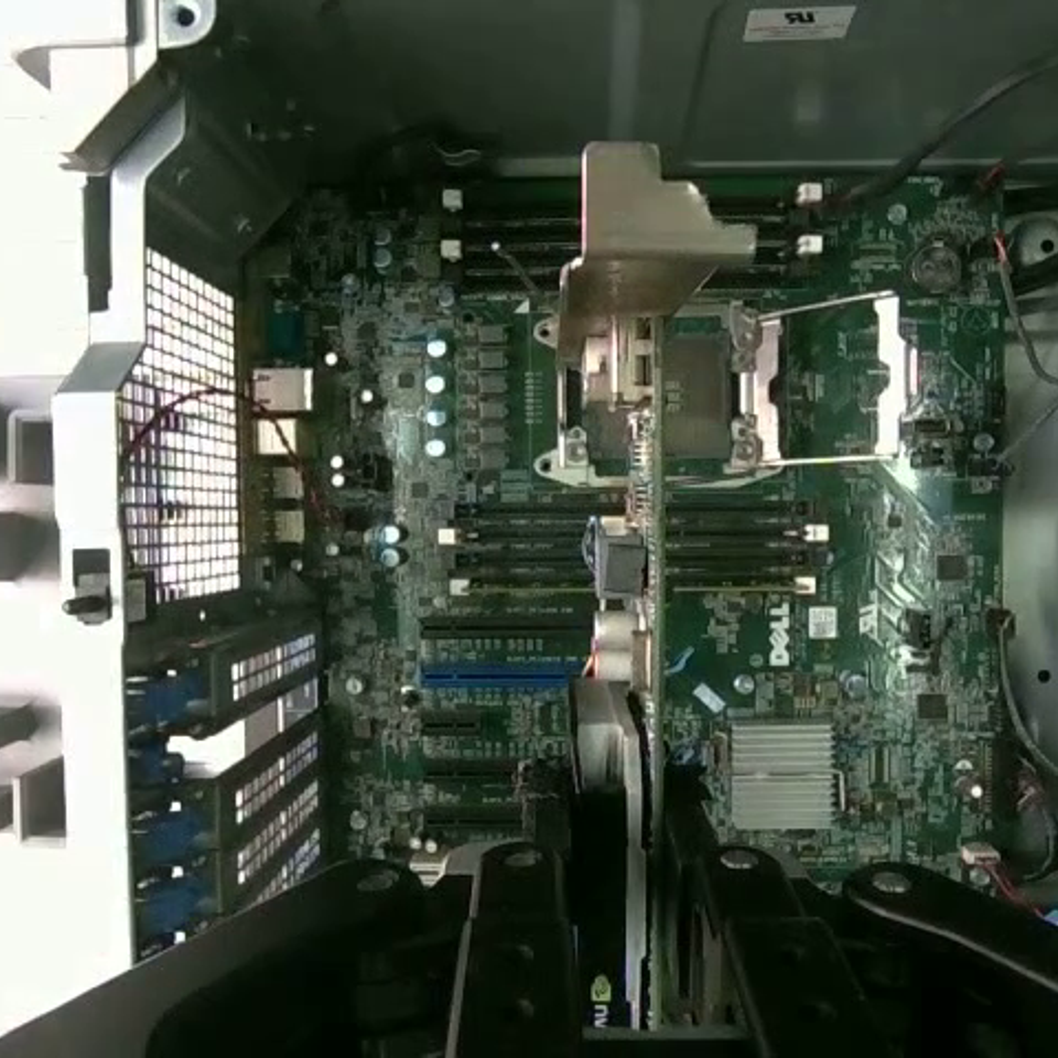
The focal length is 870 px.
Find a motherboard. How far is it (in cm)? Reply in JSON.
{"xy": [825, 541], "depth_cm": 35.4}
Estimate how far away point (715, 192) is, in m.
0.355
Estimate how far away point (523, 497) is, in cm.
36.2
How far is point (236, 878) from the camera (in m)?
0.276
